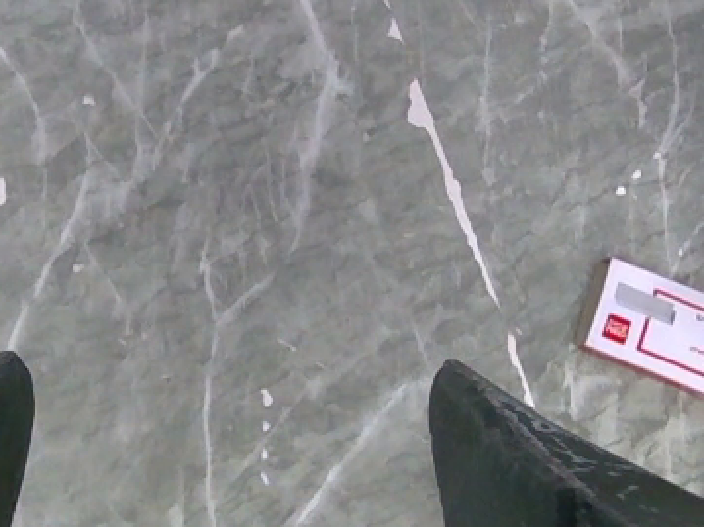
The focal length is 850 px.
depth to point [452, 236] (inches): 14
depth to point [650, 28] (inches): 15
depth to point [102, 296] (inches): 13
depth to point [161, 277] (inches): 13
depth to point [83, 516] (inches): 12
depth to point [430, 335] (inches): 14
